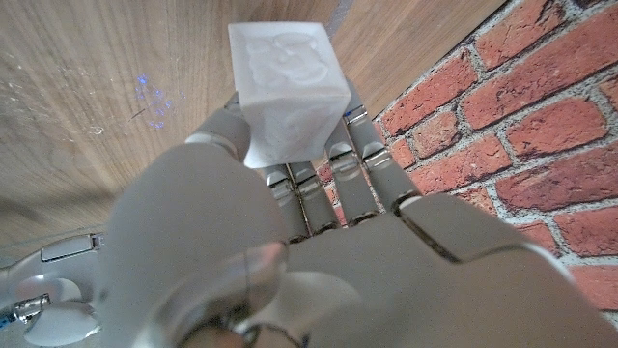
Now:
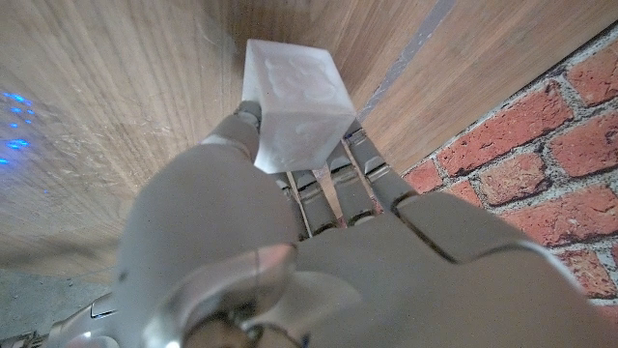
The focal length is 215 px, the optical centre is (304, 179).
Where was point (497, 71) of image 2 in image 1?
[423, 33]
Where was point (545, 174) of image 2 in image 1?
[457, 129]
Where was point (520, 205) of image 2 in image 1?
[440, 156]
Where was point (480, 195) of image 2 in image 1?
[413, 151]
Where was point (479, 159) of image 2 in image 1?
[412, 119]
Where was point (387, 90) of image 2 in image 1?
[332, 38]
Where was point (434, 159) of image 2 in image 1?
[379, 122]
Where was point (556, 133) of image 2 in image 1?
[466, 94]
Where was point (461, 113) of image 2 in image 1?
[398, 75]
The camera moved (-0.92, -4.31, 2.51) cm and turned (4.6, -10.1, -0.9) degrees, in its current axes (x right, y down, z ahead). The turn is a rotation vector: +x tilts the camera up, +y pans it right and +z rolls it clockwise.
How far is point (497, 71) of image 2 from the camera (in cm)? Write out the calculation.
Same point in image 1: (423, 33)
Lens distortion: small, but non-square pixels can throw off triangulation
Estimated depth ≈ 26.0 cm
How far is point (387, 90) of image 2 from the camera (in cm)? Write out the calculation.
Same point in image 1: (332, 38)
Lens distortion: small, but non-square pixels can throw off triangulation
Estimated depth ≈ 22.6 cm
